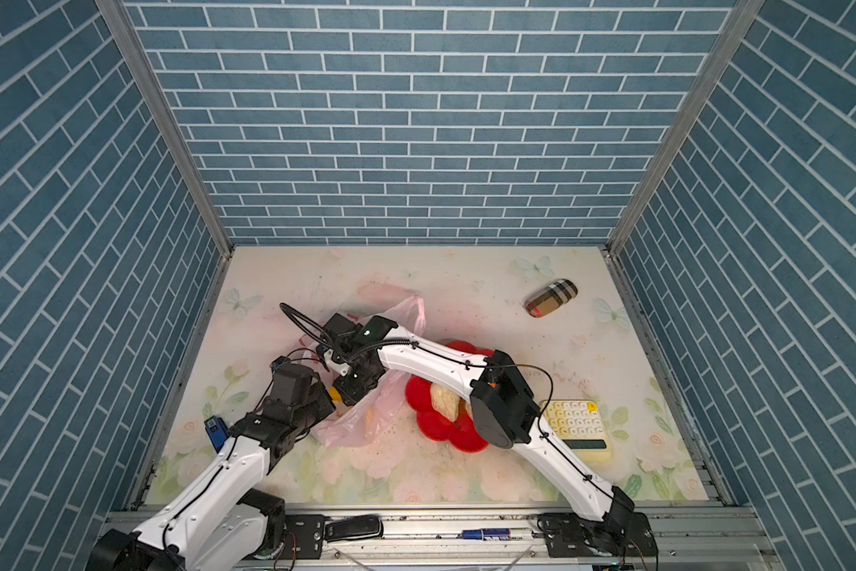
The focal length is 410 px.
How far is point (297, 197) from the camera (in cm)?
113.2
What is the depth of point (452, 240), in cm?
126.3
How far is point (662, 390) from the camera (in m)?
0.966
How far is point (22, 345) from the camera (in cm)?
59.8
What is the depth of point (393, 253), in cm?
122.9
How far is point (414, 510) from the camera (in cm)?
79.5
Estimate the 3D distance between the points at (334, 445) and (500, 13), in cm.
91.2
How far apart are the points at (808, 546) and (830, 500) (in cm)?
10.0
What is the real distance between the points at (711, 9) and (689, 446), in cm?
89.0
